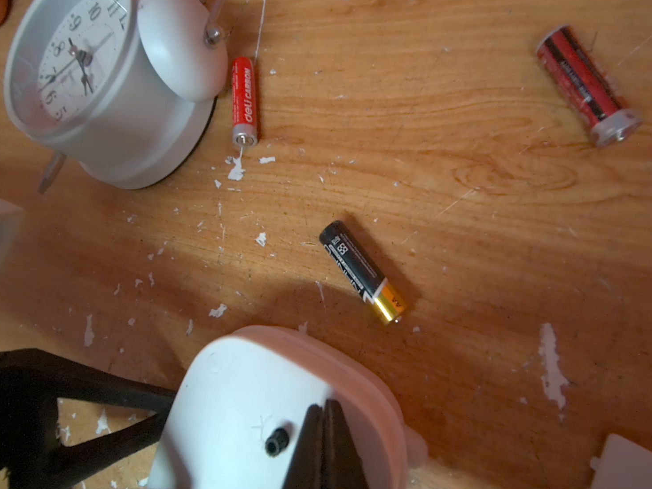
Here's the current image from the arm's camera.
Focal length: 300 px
**Question:** Is the direct distance between the white alarm and the gripper's fingertips over 9.4 cm?
a) Yes
b) No
**Answer:** a) Yes

**Question:** Ignoring left and right, is the white alarm up or down from the black-and-gold battery located at (359, 268) in the picture?
a) up
b) down
**Answer:** a) up

**Question:** Horizontal direction for moving the black-and-gold battery located at (359, 268) to the red battery located at (611, 120)? (left/right)
a) left
b) right
**Answer:** b) right

**Question:** When the red battery located at (611, 120) is moved to the black-and-gold battery located at (359, 268), is the motion up or down in the image?
a) up
b) down
**Answer:** b) down

